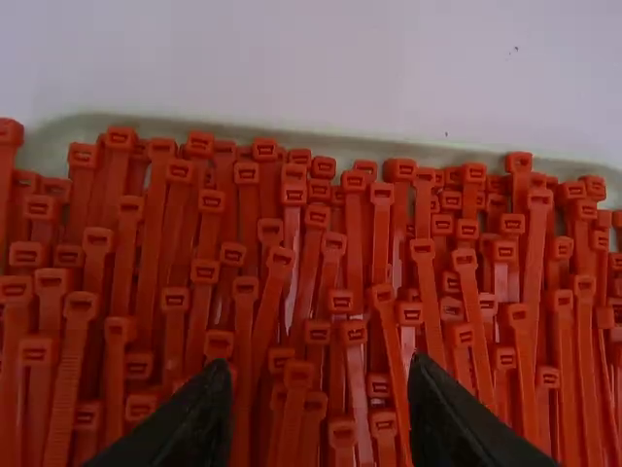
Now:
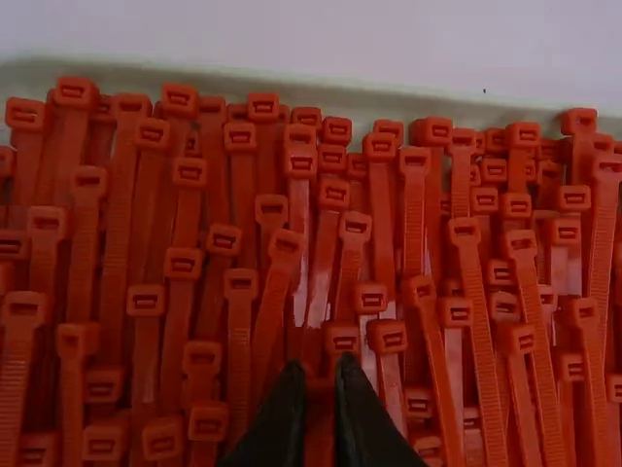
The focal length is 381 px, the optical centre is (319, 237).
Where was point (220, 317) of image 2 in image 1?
[228, 315]
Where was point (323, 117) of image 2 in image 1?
[312, 157]
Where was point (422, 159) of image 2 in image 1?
[387, 192]
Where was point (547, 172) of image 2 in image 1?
[494, 202]
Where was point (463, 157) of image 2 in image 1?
[424, 189]
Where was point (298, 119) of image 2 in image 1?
[293, 158]
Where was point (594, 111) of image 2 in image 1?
[530, 154]
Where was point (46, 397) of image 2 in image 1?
[94, 373]
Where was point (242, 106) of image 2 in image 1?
[248, 148]
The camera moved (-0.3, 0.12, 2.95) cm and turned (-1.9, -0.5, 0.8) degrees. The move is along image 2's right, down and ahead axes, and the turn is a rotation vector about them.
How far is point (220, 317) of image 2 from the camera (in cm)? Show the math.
Same point in image 1: (228, 315)
Lens distortion: small
With the camera's turn undone = (228, 315) rotated by (1.9, 0.5, -0.8) degrees = (233, 303)
Shift in y = 303 − 317 = -14 px
Pixels from centre = 303 − 237 = 66 px
Depth = (focal length × move down − pixels from centre × move ahead) / shift = (381 × 0.12 − 66 × 2.95) / (-14) = (45.72 − 194.7) / (-14) = -148.98 / (-14) = 10.6 cm
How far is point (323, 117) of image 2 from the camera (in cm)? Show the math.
Same point in image 1: (312, 157)
Lens distortion: small
With the camera's turn undone = (312, 157) rotated by (1.9, 0.5, -0.8) degrees = (314, 144)
Shift in y = 144 − 117 = 27 px
Pixels from centre = 144 − 237 = -93 px
Depth = (focal length × move down − pixels from centre × move ahead) / shift = (381 × 0.12 − (-93) × 2.95) / 27 = (45.72 − (-274.35)) / 27 = 320.07 / 27 = 11.9 cm
